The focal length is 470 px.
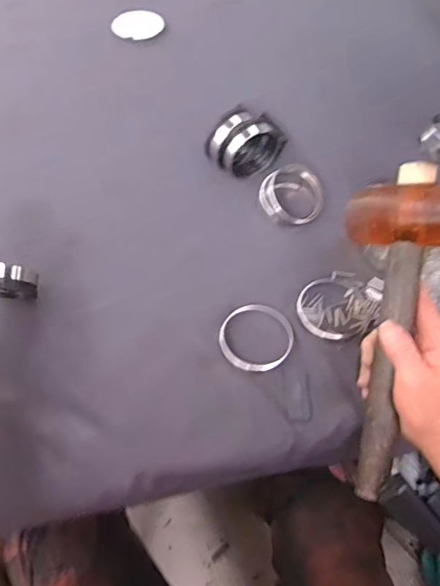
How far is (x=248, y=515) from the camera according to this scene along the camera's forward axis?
31.81 inches

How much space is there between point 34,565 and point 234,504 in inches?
17.90

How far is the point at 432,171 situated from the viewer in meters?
0.407

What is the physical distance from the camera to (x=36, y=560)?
422mm

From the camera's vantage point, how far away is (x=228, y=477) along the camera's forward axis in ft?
1.344

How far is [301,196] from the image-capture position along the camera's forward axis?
585 millimetres

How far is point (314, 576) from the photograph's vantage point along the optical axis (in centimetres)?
43.4

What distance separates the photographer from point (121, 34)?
0.754 m

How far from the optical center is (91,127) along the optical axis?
0.667 metres

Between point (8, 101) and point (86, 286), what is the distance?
1.169ft

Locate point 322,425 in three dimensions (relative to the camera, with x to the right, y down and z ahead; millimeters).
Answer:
(93, 121, 429)

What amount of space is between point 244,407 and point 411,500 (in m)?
0.154

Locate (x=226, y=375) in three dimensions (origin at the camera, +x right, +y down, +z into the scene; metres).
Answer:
(0.006, 0.080, 0.449)

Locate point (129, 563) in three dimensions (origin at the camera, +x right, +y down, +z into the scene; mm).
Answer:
(-95, 285, 479)

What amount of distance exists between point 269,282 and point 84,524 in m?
0.304

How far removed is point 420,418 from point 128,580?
12.99 inches

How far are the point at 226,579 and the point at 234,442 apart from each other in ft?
1.611

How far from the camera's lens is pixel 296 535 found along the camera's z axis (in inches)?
18.08

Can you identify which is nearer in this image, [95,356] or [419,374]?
[419,374]

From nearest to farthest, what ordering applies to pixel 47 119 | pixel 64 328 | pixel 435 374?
pixel 435 374, pixel 64 328, pixel 47 119

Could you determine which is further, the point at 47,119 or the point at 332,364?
the point at 47,119

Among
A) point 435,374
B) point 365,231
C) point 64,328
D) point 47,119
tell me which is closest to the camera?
point 435,374

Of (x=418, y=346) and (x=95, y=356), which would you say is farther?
(x=95, y=356)
